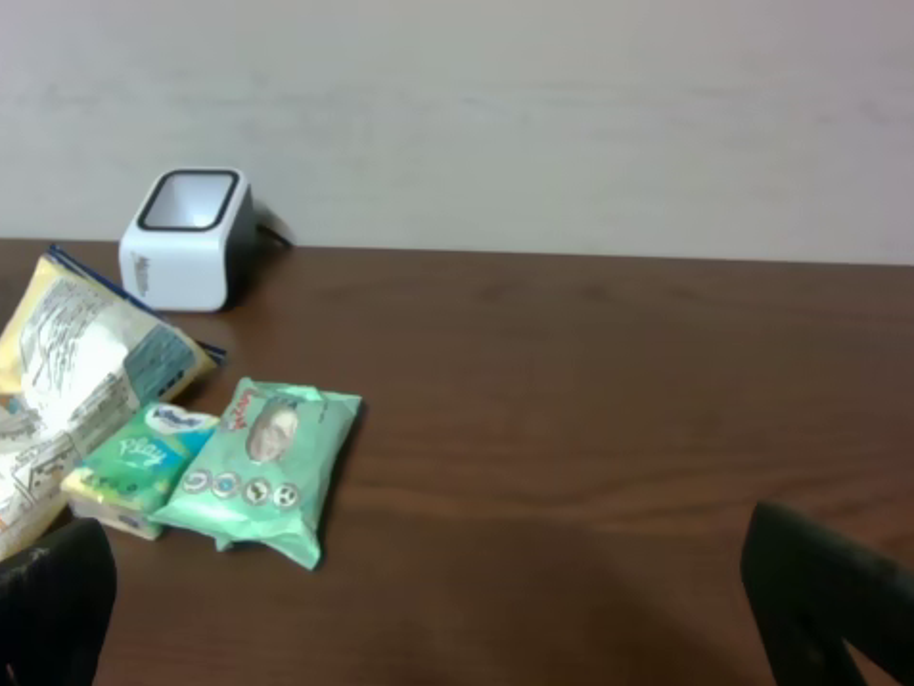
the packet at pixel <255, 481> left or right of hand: left
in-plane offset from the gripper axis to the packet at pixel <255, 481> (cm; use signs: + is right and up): -7.8, -11.5
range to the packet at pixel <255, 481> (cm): 30.1
